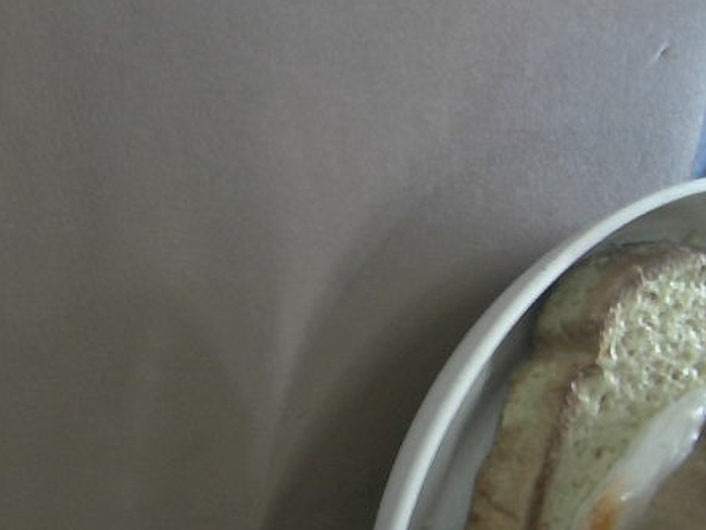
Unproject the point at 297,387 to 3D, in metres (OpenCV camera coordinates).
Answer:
(-0.012, 0.027, 0.163)

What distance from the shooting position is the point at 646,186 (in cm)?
20.9

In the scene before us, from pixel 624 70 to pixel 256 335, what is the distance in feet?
0.40

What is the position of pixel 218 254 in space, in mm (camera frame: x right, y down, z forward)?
(-28, -2, 150)

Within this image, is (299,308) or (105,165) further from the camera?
(299,308)

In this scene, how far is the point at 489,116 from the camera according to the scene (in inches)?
7.04

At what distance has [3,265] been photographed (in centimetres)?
13.0

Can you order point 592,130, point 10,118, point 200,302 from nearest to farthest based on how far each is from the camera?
point 10,118 < point 200,302 < point 592,130

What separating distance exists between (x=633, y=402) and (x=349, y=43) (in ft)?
0.34

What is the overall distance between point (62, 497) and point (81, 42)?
3.42 inches

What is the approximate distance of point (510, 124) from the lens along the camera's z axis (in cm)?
18.2

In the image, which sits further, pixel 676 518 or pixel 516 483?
pixel 516 483

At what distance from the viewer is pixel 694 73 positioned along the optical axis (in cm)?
21.2

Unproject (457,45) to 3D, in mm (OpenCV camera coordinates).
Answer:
(24, -50, 172)

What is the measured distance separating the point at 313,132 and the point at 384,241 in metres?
0.03

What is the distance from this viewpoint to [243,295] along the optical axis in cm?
15.3

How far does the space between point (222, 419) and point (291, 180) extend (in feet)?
0.17

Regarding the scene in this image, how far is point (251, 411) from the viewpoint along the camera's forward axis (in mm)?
158

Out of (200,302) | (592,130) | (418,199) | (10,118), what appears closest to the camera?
(10,118)

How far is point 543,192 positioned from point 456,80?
1.52 inches

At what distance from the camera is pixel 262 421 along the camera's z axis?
160 millimetres

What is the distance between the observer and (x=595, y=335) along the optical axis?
16.7 centimetres
